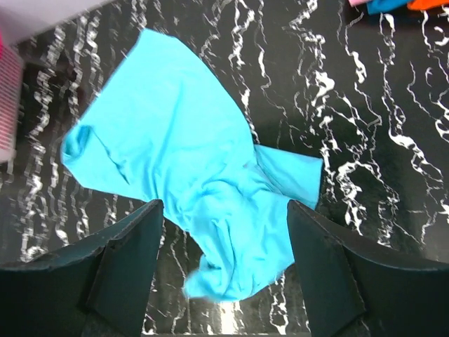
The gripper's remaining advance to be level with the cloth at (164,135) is 11.1 in.
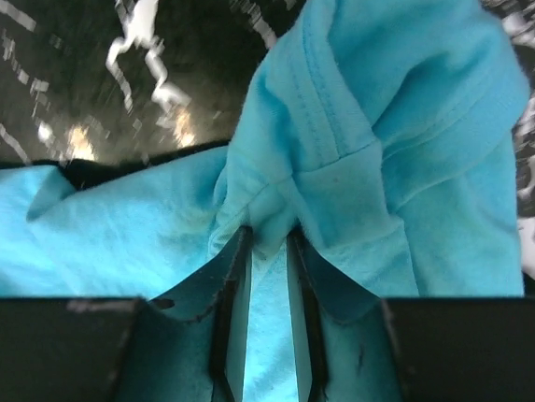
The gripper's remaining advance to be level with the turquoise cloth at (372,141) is 0.2 in.
